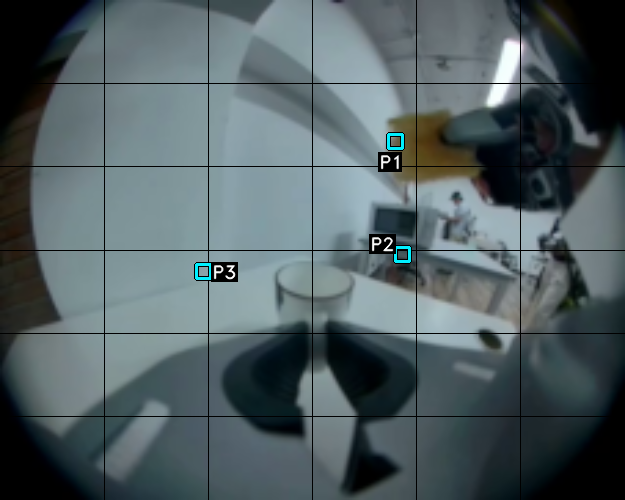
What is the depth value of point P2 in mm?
803

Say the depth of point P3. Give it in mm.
286

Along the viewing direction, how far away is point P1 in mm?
98

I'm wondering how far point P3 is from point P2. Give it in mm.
938

